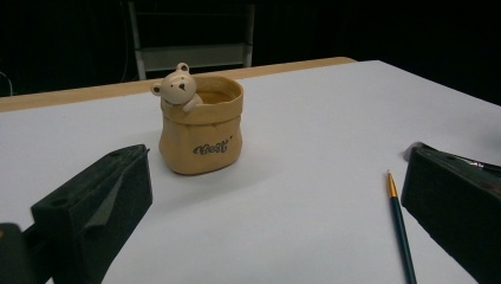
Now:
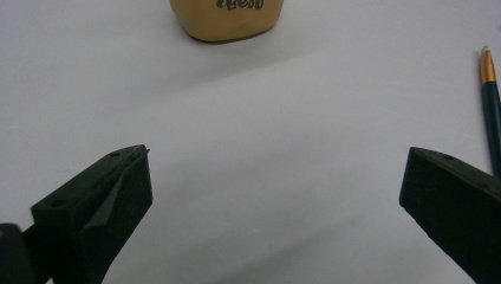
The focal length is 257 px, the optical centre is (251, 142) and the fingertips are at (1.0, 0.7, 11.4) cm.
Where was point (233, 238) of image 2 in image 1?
out of view
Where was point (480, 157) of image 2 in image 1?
[395, 261]
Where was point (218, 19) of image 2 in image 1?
[193, 160]
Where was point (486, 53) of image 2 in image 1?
[389, 175]
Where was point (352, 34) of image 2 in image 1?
[295, 164]
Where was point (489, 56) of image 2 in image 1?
[391, 177]
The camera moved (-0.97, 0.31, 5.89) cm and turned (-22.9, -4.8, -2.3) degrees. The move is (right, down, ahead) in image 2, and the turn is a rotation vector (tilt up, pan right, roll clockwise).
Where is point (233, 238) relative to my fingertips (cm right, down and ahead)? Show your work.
In image 1: out of view, so can't triangulate
Estimated depth: about 11.9 cm
Right of the camera = (x - centre x) * depth / focal length = (233 - 251) * 11.9 / 257 = -0.8 cm
Down from the camera = (y - centre y) * depth / focal length = (238 - 142) * 11.9 / 257 = 4.4 cm
From the fingertips = (right, down, depth) - fingertips = (-0.8, 4.4, 11.9) - (1.0, 0.7, 11.4) = (-1.8, 3.7, 0.5) cm
If I closed now, would that point be between the fingertips? no
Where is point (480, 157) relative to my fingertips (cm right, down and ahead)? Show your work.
In image 1: (395, 261)
Lens distortion: small
With the camera's turn undone = (395, 261) rotated by (22.9, 4.8, 2.3) degrees = (406, 159)
Parallax in x = 406 - 480 = -74 px
Pixels from centre = 406 - 251 = 155 px
Depth = (focal length * move right - pixels from centre * move ahead) / parallax = (257 * (-0.97) - 155 * 5.89) / (-74) = (-249.29 - 912.95) / (-74) = -1162.24 / (-74) = 15.7 cm
Right of the camera: about 14.2 cm
Down from the camera: about 1.0 cm
From the fingertips = (right, down, depth) - fingertips = (14.2, 1.0, 15.7) - (1.0, 0.7, 11.4) = (13.2, 0.3, 4.3) cm
If I closed now, would that point be between the fingertips? no
